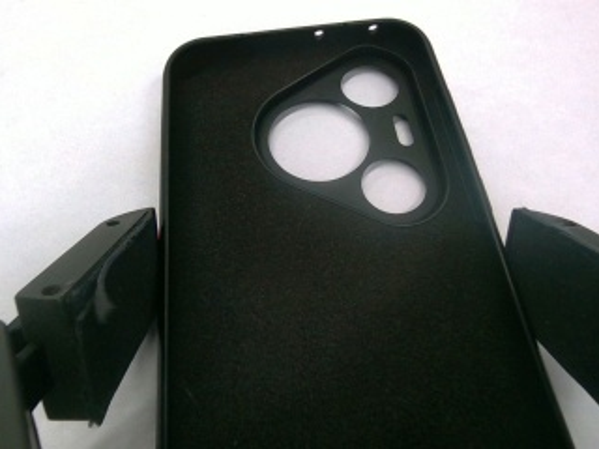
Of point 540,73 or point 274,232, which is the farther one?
point 540,73

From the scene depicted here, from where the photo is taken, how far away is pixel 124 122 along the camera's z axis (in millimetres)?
123

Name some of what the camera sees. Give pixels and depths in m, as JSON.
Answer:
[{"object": "case", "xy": [313, 302], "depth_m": 0.087}]

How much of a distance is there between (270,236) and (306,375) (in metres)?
0.03

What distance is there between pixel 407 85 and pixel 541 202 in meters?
0.05

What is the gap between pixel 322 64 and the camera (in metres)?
0.11

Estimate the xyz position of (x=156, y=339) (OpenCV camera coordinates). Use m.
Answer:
(-0.030, 0.024, 0.084)

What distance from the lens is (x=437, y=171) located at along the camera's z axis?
11.4 centimetres

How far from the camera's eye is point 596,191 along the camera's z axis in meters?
0.11

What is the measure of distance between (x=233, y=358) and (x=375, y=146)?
0.07 m

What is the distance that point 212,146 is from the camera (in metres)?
0.10

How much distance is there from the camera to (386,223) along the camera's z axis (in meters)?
0.10

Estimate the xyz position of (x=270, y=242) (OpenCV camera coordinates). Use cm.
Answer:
(-0.7, 0.4, 9.3)

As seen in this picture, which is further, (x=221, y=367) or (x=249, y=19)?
(x=249, y=19)

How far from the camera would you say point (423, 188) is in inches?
4.39

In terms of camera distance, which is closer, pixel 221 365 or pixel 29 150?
pixel 221 365

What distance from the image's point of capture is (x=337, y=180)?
0.10m

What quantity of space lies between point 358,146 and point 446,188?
2.8 centimetres
